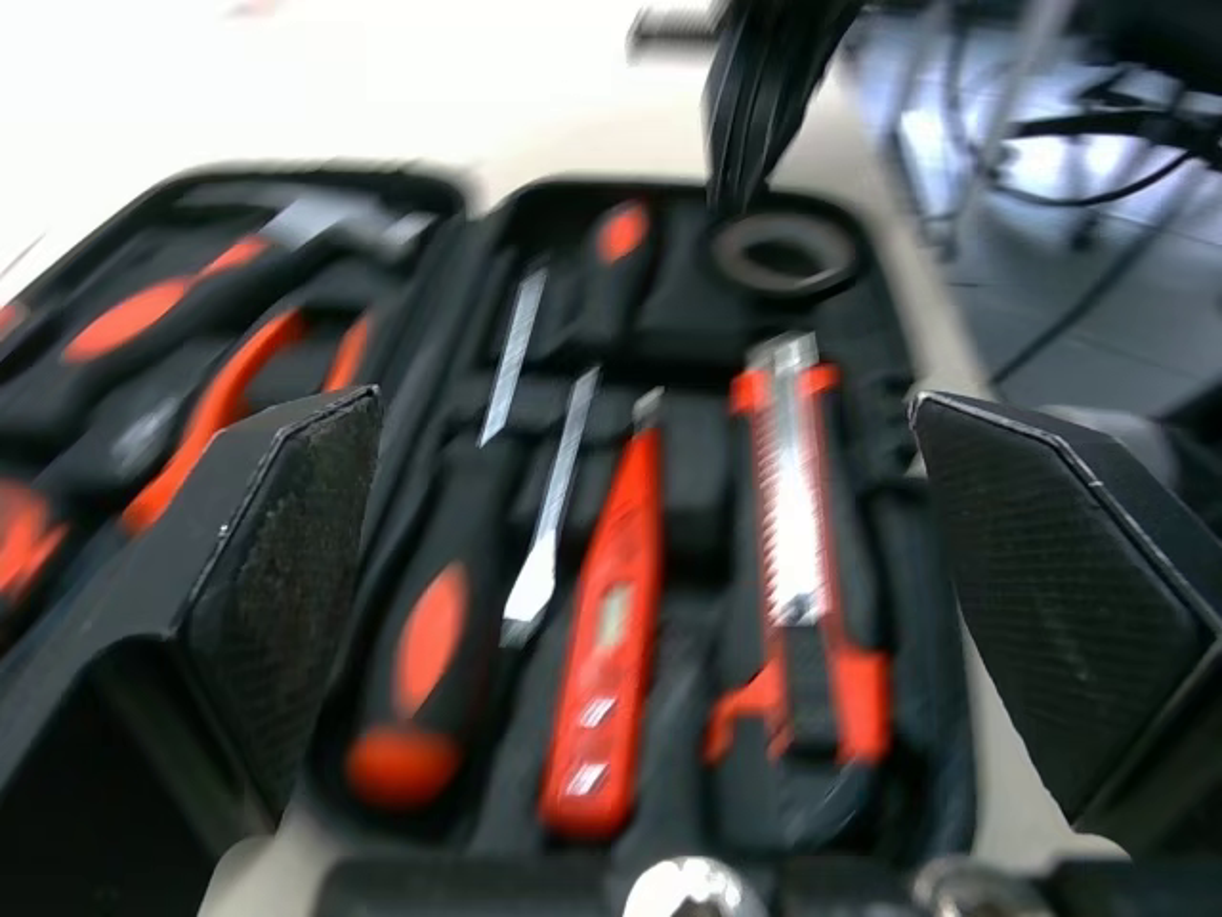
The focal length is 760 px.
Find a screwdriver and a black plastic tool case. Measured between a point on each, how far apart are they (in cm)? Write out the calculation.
Screwdriver: pixel (592, 759), depth ~ 15.7 cm
Black plastic tool case: pixel (684, 339), depth ~ 23.4 cm
Gap in the image plane ~ 10.3 cm
Depth gap = 23.4 - 15.7 = 7.7 cm
Total distance = sqrt(gap in the image plane**2 + depth gap**2) = sqrt(10.3**2 + 7.7**2) = 12.9 cm
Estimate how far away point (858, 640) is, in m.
0.17
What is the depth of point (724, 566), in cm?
19.1
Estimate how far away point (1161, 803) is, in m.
0.06
